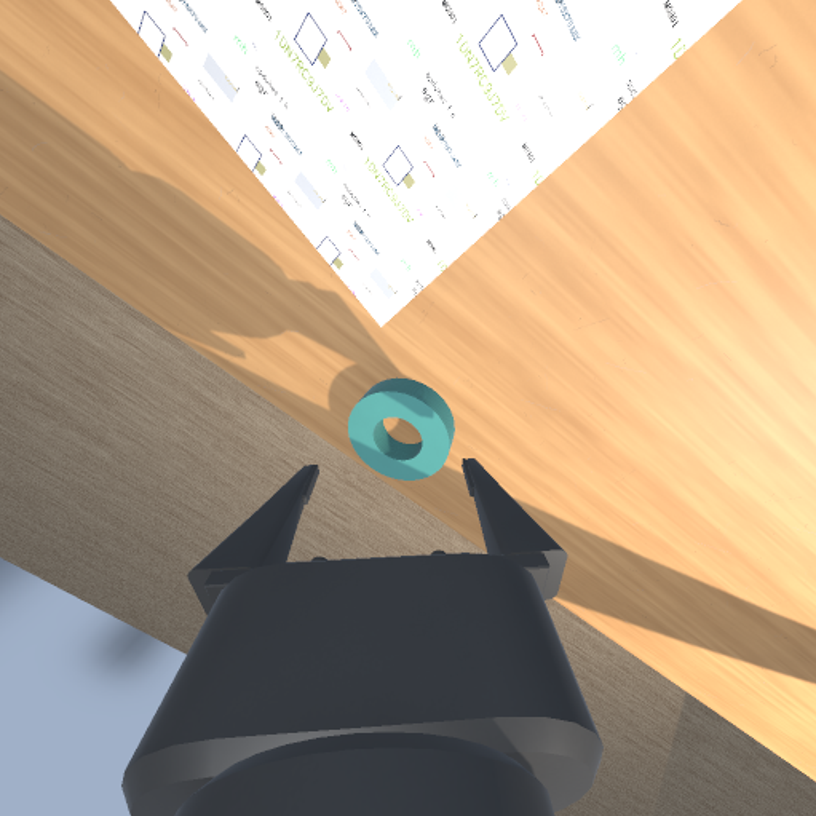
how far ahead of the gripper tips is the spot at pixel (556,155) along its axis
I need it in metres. 0.024m
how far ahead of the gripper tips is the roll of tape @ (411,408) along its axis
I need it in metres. 0.035m
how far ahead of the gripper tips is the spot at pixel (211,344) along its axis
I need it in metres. 0.092m
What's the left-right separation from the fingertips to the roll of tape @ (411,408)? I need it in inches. Right: 0.4in
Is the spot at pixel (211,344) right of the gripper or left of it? Left
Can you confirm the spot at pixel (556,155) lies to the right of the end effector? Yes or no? Yes
